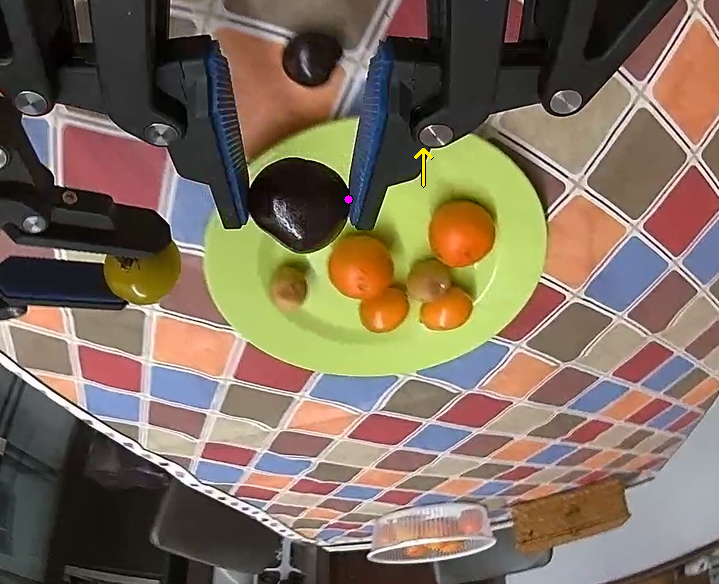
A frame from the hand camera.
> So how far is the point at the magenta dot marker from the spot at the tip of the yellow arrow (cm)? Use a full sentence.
Measured point to point, the point at the magenta dot marker and the spot at the tip of the yellow arrow are 3.6 cm apart.
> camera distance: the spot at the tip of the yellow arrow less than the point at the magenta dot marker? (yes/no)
yes
